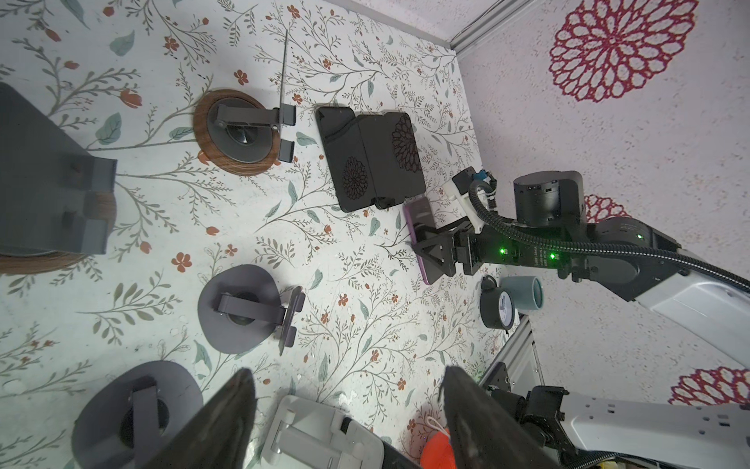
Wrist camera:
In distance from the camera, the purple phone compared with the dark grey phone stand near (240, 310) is farther.
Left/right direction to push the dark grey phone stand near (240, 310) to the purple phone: right.
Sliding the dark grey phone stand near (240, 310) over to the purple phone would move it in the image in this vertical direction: up.
